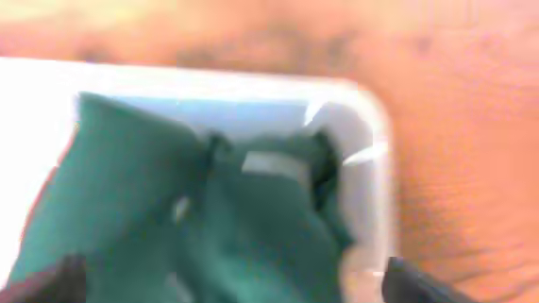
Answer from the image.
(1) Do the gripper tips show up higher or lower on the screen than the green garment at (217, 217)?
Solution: Lower
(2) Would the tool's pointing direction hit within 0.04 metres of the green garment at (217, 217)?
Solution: Yes
